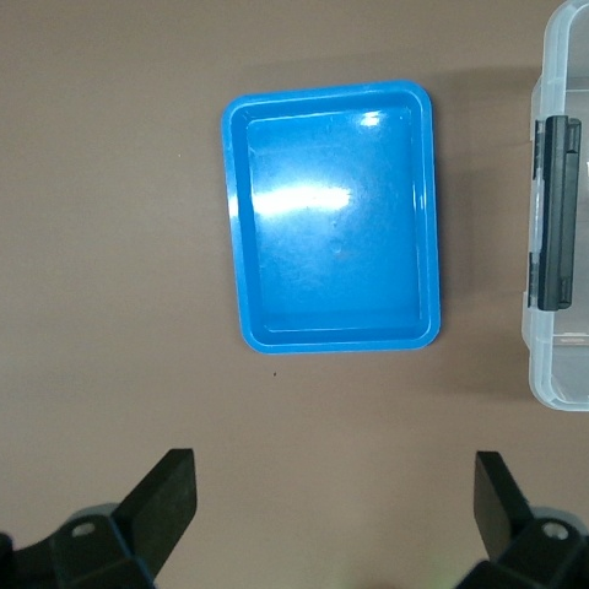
Seen in the photo, is the latch positioned left or right of the blue tray at (247, 221)? -> right
Is the blue tray at (247, 221) under 10 cm wide? -> No.
